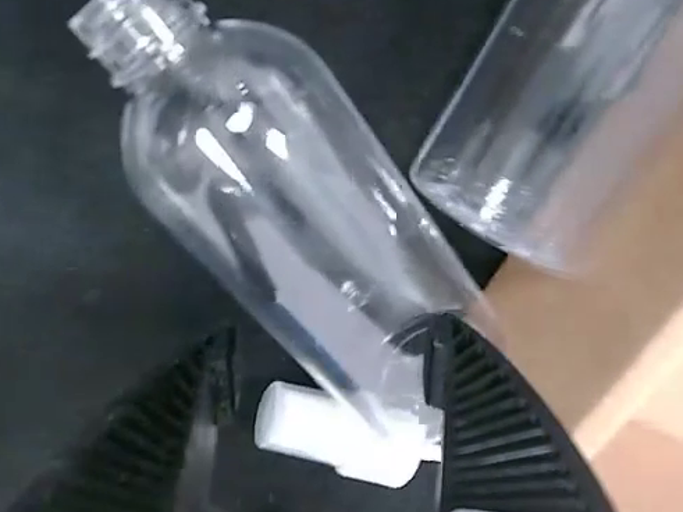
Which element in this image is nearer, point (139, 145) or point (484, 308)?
point (139, 145)

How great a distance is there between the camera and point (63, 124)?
133 mm

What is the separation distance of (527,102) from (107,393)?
0.131 m

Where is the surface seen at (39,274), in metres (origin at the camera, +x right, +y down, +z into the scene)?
(-0.072, 0.004, 0.147)

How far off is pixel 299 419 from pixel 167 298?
4.8 cm

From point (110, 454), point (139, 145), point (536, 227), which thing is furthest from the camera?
point (536, 227)

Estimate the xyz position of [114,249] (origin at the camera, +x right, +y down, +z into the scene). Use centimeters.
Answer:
(-5.4, -0.2, 14.8)

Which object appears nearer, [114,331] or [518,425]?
[518,425]

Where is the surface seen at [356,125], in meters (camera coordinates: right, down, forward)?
(0.004, -0.031, 0.149)

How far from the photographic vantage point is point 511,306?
6.69 inches

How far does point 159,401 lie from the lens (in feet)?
0.344

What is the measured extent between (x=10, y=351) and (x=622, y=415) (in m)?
0.142

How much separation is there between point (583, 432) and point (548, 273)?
4.5cm

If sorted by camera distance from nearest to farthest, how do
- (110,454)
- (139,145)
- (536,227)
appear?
(110,454), (139,145), (536,227)

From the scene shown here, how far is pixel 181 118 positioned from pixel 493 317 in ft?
0.317

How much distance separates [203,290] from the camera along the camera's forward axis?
15.9 centimetres

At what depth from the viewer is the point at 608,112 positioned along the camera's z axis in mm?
161

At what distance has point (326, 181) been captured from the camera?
14.8cm

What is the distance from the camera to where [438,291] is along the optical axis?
6.59 inches

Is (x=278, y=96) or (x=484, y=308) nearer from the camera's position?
(x=278, y=96)

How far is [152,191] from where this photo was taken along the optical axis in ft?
0.464

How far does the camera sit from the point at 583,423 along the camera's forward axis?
0.433 feet

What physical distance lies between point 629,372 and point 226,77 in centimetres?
10.0
